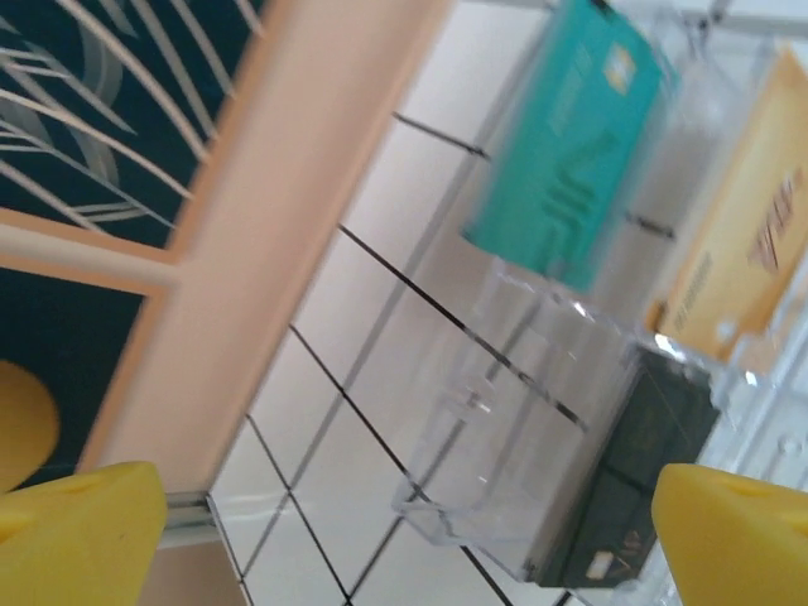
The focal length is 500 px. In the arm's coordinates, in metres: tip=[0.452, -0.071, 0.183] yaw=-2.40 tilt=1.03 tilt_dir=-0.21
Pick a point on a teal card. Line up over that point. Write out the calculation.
Teal card: pixel (568, 140)
Where the gripper would land: (632, 476)
Offset right in the picture ≈ 0.009 m (measured in the arm's xy plane; from this camera angle, the point appears left of the landing spot)
Offset up in the picture ≈ 0.108 m
Picture right, in the arm's axes = (cos(yaw), sin(yaw)) = (cos(-2.40), sin(-2.40)) = (-0.737, -0.675)
Picture up, in the arm's axes = (-sin(yaw), cos(yaw)) = (0.675, -0.737)
Move = offset right * picture right + offset up * picture up = 0.009 * (-0.737, -0.675) + 0.108 * (0.675, -0.737) = (0.066, -0.086) m
Target = tip + move = (0.452, -0.071) + (0.066, -0.086) = (0.518, -0.157) m
Length of the move = sqrt(0.066^2 + (-0.086)^2) = 0.108 m
Already lined up (within 0.02 m)? 0.108 >= 0.02, so no
